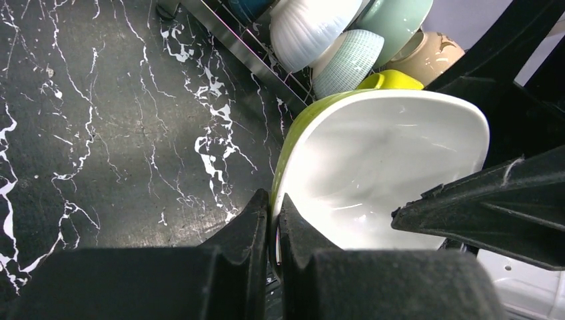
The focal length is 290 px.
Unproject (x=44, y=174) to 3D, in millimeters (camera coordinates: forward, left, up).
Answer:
(271, 222, -11)

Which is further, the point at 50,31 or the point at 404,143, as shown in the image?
the point at 50,31

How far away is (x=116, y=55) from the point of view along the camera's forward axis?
308mm

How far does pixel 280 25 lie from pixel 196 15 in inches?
3.96

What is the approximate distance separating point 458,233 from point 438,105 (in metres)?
0.06

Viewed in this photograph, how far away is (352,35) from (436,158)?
0.24 m

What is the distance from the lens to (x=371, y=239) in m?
0.16

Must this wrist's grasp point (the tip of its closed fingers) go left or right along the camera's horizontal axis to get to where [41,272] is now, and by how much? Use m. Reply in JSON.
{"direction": "left", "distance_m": 0.024}

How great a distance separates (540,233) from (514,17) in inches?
4.22

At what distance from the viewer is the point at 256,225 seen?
9.7cm

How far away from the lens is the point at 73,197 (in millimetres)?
283

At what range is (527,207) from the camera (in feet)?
0.39

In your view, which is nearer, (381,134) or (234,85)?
(381,134)

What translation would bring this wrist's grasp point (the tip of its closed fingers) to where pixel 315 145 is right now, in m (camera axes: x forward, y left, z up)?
(-0.009, -0.021, 0.026)

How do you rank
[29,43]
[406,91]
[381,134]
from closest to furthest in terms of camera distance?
[406,91] < [381,134] < [29,43]

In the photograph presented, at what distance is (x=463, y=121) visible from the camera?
126 mm

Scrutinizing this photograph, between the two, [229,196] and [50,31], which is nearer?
[50,31]

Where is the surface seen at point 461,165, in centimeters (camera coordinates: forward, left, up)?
(13.9, -8.9, -0.1)

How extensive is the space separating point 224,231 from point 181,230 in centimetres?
27.1

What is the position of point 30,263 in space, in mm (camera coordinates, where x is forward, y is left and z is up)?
(263, 228, -93)

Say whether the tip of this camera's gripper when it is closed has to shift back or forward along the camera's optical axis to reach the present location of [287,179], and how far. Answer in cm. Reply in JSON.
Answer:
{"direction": "back", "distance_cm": 3.7}

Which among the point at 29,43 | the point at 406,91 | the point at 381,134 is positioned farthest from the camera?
the point at 29,43

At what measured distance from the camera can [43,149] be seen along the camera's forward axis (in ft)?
0.89

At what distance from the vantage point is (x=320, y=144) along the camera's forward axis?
141 millimetres

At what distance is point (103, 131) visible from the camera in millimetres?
299

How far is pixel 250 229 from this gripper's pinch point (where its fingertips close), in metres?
0.06

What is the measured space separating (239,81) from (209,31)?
0.07m
